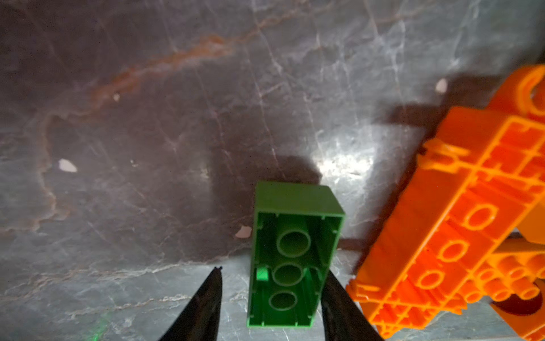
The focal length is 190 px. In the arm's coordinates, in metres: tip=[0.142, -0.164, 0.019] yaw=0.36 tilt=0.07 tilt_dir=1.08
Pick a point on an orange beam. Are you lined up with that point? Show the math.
Orange beam: pixel (459, 224)
Spot straight below the gripper: (270, 277)
Offset right in the image ≈ 0.072 m
Offset up in the image ≈ 0.037 m
Image right, in the arm's axes = (cos(yaw), sin(yaw)) = (cos(0.36), sin(0.36)) = (0.936, 0.352)
Image up, in the arm's axes = (-sin(yaw), cos(yaw)) = (-0.352, 0.936)
Move = offset right × image right + offset up × image up = 0.072 × (0.936, 0.352) + 0.037 × (-0.352, 0.936) = (0.054, 0.060) m
Target = tip + move = (0.142, -0.164) + (0.054, 0.060) = (0.196, -0.104) m
Distance to move = √(0.054² + 0.060²) = 0.081 m
Lined up (within 0.02 m)? 0.081 ≥ 0.02, so no
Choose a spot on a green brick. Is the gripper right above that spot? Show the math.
Green brick: pixel (290, 254)
Spot straight below the gripper: (270, 277)
Offset right in the image ≈ 0.007 m
Offset up in the image ≈ 0.027 m
Image right, in the arm's axes = (cos(yaw), sin(yaw)) = (cos(0.36), sin(0.36)) = (0.936, 0.352)
Image up, in the arm's axes = (-sin(yaw), cos(yaw)) = (-0.352, 0.936)
Move = offset right × image right + offset up × image up = 0.007 × (0.936, 0.352) + 0.027 × (-0.352, 0.936) = (-0.003, 0.028) m
Target = tip + move = (0.142, -0.164) + (-0.003, 0.028) = (0.139, -0.136) m
Distance to move = √((-0.003)² + 0.028²) = 0.028 m
Lined up (within 0.02 m)? 0.028 ≥ 0.02, so no
